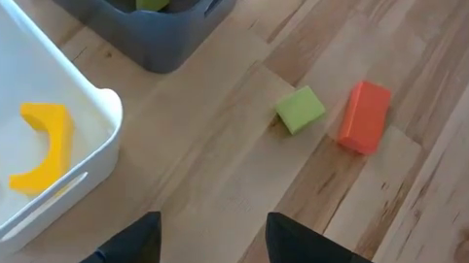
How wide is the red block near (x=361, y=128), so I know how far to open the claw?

Somewhere near 0.032 metres.

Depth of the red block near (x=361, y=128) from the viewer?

0.267 metres.

